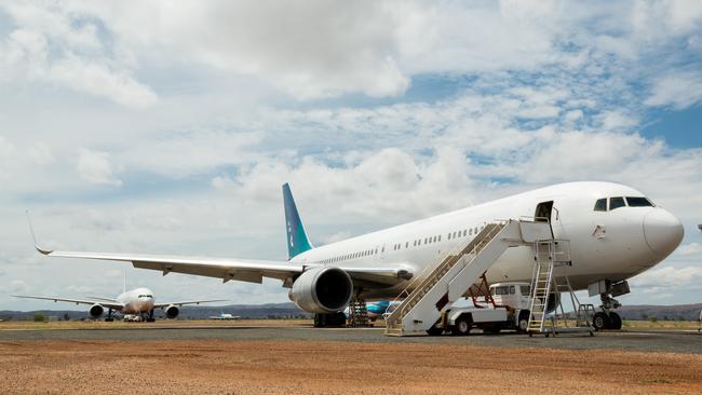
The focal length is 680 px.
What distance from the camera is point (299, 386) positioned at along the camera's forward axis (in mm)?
6695

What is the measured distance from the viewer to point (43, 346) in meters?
13.6

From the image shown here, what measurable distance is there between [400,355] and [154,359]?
3.64 meters

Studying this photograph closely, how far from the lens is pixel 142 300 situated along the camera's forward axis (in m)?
52.3

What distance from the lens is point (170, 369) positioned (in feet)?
27.6

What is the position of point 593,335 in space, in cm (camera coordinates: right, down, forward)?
(547, 311, 1531)

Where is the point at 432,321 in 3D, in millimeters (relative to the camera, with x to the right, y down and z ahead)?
(2036, 3087, 16938)

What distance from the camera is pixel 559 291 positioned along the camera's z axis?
59.1ft

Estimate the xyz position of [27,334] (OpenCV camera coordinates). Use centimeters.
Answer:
(-1017, 430, 2133)

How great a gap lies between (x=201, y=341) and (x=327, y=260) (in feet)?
58.0

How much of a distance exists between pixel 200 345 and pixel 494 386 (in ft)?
25.3

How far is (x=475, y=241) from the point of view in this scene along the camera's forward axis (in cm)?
1816

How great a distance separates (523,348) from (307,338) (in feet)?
18.1

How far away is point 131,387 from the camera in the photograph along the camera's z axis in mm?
6613

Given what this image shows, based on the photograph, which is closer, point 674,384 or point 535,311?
point 674,384

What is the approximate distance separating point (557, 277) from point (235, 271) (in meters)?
12.5

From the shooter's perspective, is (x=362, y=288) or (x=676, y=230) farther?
(x=362, y=288)

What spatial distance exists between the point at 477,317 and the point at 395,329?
2076 millimetres

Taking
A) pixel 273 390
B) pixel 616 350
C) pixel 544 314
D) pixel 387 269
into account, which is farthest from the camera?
pixel 387 269

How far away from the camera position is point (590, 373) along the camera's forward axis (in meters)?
7.82

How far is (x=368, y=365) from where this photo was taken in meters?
8.85

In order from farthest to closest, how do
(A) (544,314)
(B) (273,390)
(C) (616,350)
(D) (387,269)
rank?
(D) (387,269) > (A) (544,314) > (C) (616,350) > (B) (273,390)

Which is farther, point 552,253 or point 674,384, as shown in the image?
point 552,253
